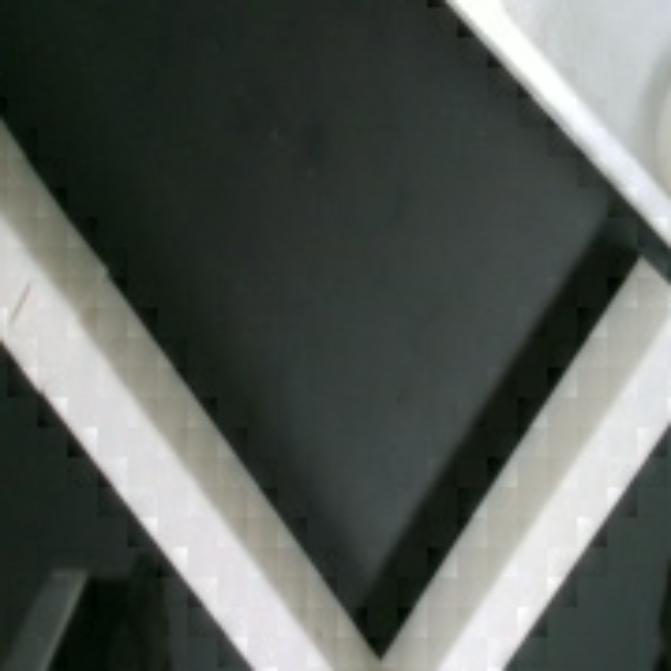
point x=504, y=440 depth value ... 25.0 cm
lens-to-point x=346, y=121 distance ... 22.3 cm
direct distance point x=50, y=61–point x=253, y=125 ... 7.2 cm
depth at point x=376, y=395 ... 24.5 cm
